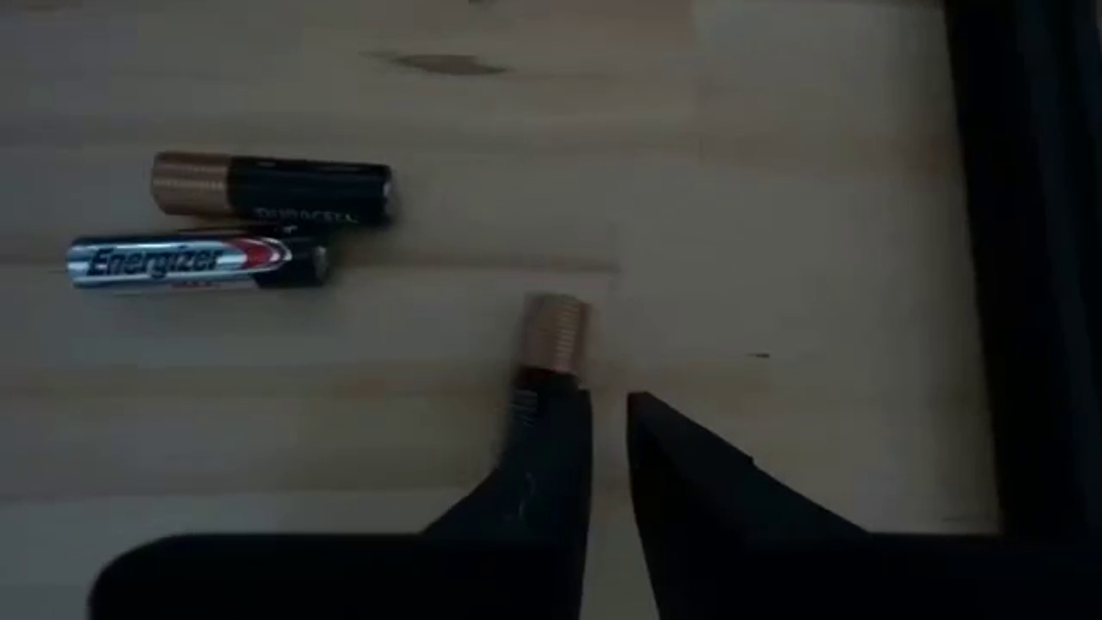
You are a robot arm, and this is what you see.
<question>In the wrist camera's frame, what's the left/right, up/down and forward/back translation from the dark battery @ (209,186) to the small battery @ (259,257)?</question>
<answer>right 0.012 m / down 0.015 m / back 0.002 m</answer>
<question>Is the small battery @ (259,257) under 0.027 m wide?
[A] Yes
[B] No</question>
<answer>A</answer>
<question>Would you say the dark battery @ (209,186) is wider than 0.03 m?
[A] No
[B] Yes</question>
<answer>A</answer>
